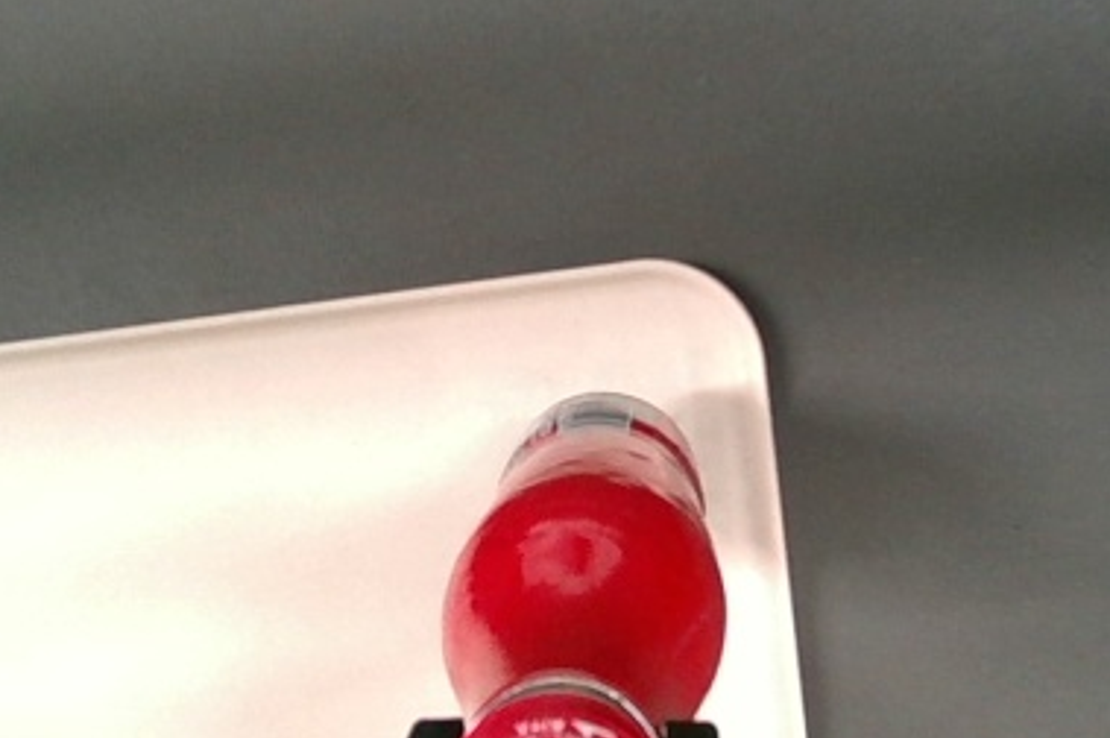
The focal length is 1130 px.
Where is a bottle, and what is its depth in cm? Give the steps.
Pixel: (584, 601)
Edges: (449, 673), (713, 673)
Size in the image = 713 - 449 = 264 px
Actual size: about 4.2 cm
Distance = focal length * actual size / size in the image = 1130 * 4.2 / 264 = 18.0 cm
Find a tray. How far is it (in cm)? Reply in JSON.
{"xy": [68, 610], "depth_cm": 38.0}
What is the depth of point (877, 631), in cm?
35.1
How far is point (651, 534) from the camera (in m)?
0.181
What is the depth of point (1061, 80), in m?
0.332
